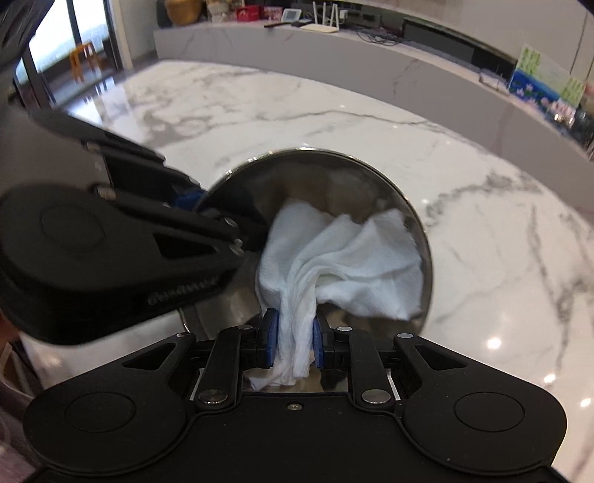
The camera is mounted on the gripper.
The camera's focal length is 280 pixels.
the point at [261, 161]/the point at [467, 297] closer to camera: the point at [261, 161]
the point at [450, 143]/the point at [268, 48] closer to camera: the point at [450, 143]
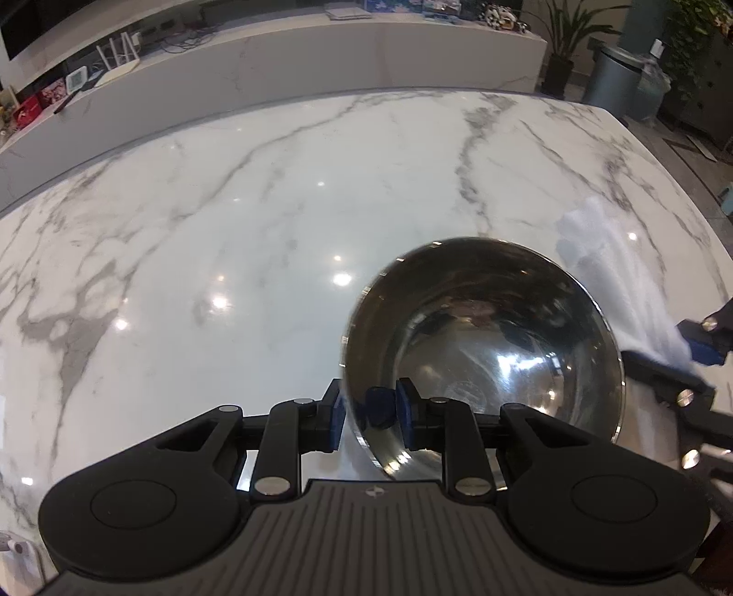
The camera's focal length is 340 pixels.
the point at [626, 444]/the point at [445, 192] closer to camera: the point at [626, 444]
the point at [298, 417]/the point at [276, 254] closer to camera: the point at [298, 417]
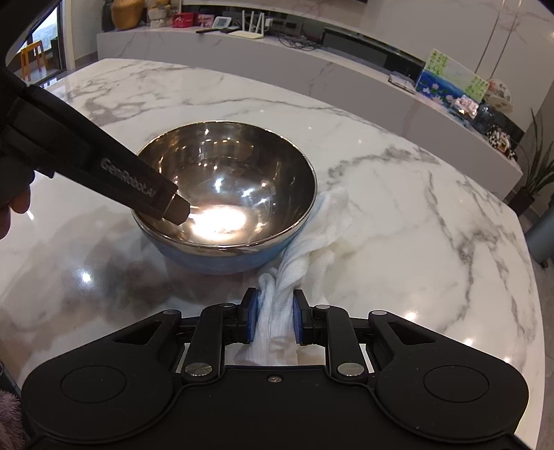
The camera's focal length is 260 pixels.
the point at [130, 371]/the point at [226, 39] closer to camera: the point at [130, 371]
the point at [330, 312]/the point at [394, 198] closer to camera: the point at [330, 312]
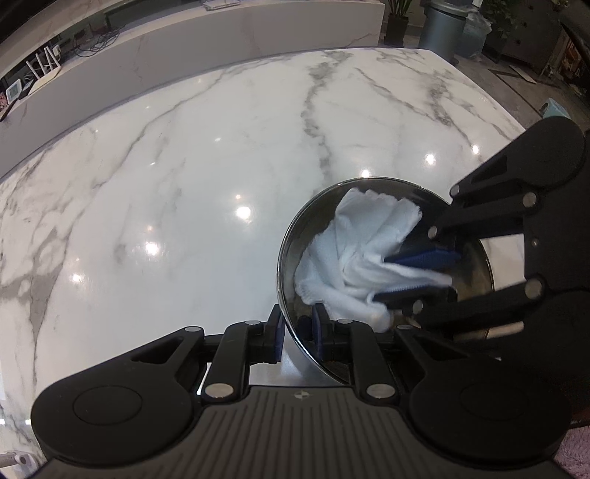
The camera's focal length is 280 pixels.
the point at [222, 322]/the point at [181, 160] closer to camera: the point at [222, 322]
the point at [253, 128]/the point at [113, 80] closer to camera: the point at [253, 128]
